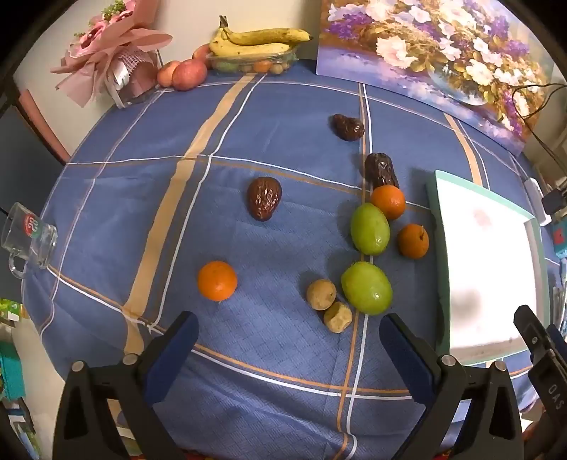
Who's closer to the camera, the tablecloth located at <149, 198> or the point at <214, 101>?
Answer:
the tablecloth located at <149, 198>
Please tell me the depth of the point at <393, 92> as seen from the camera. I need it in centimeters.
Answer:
31.6 cm
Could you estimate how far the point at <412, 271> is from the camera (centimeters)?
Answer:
19.6 cm
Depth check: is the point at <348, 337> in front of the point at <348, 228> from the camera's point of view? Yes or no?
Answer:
yes
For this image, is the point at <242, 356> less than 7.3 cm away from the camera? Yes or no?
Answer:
no
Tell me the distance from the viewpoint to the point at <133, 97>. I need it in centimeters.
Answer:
31.1 cm
